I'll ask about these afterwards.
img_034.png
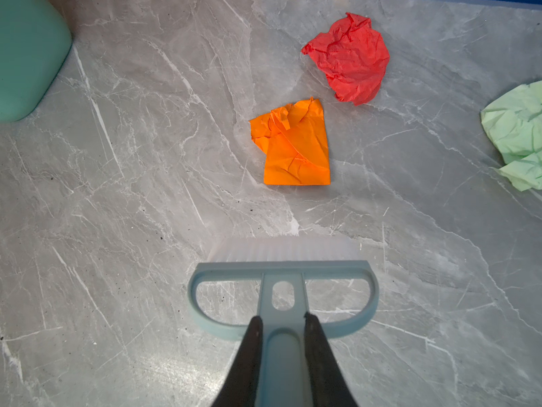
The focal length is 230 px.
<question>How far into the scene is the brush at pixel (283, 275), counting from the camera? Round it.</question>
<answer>11 centimetres</answer>
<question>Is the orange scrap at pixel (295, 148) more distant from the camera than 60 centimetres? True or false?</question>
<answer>False</answer>
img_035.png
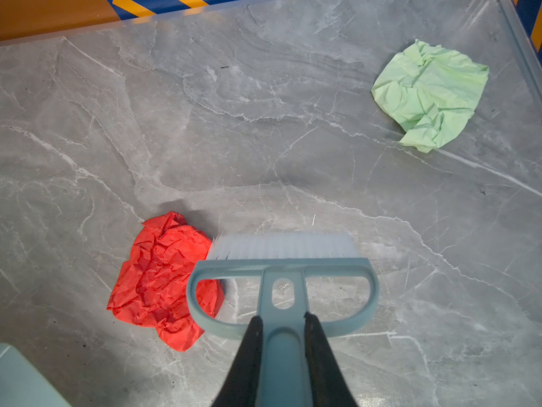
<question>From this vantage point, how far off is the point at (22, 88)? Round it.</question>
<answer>32 centimetres</answer>
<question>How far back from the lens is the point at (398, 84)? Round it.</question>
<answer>25 centimetres</answer>
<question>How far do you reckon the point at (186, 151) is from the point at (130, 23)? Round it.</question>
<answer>21 centimetres</answer>
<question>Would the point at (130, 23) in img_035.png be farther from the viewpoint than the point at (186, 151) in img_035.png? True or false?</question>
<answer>True</answer>
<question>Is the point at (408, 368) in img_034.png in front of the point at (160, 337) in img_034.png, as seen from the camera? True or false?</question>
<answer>True</answer>
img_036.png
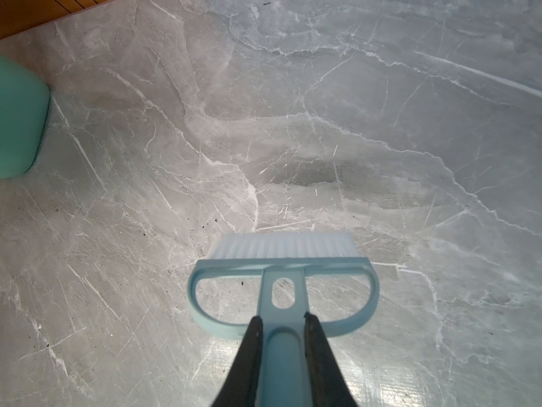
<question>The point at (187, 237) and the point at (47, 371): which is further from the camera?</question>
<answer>The point at (47, 371)</answer>
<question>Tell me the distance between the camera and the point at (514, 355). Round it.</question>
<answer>18 centimetres</answer>
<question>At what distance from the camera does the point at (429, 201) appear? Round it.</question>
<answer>21 centimetres</answer>
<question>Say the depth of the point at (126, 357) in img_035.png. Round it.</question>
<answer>24 centimetres</answer>
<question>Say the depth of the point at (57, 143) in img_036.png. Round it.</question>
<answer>40 centimetres</answer>
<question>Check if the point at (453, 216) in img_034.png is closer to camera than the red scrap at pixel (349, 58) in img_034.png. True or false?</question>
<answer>True</answer>
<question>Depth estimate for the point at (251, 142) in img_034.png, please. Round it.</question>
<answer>29 centimetres</answer>
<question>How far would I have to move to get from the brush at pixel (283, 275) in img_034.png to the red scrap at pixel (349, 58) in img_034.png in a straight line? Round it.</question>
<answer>28 centimetres</answer>
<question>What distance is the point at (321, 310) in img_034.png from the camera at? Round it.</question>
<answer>24 centimetres</answer>
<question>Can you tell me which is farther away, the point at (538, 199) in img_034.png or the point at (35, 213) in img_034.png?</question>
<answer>The point at (35, 213) in img_034.png</answer>
